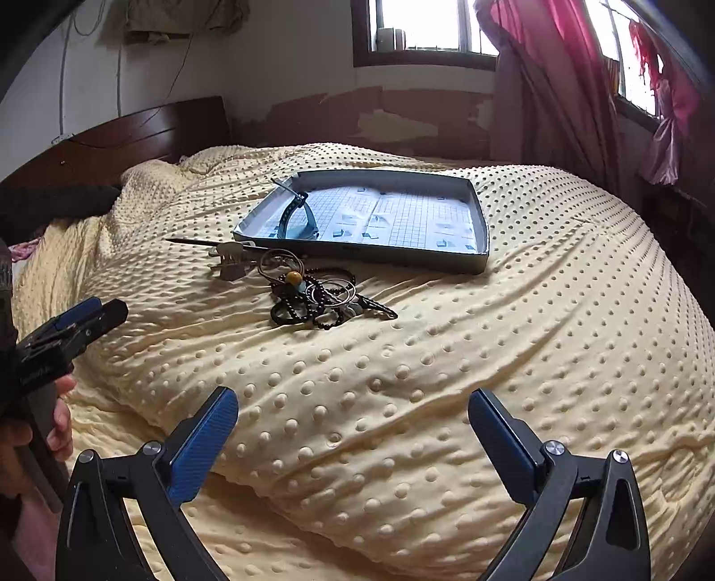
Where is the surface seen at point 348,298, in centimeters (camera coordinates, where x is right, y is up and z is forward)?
(-0.5, 1.3, 28.1)

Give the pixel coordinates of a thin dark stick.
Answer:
(196, 242)

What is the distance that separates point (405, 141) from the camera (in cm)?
107.1

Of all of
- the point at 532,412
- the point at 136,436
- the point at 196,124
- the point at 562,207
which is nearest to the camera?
the point at 532,412

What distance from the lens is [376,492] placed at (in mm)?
152

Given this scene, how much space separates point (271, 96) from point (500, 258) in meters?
1.531

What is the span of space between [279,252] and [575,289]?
14.63 inches

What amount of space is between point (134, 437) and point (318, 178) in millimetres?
537

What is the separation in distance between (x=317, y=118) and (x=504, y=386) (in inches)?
57.50

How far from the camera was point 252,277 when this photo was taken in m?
0.313

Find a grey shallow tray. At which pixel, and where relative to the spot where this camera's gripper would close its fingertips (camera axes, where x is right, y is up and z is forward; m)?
(358,251), offset (0.006, 0.108, 0.196)

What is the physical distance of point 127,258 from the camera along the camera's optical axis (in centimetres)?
35.9

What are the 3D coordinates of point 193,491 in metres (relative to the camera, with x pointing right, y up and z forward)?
(-0.050, -0.057, 0.062)

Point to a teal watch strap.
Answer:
(290,218)

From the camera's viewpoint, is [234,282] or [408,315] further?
[234,282]

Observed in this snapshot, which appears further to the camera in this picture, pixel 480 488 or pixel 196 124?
pixel 196 124

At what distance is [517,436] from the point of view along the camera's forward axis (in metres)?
0.070

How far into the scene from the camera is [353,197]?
1.516ft

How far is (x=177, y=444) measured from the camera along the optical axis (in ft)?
0.216

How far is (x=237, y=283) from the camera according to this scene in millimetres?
305
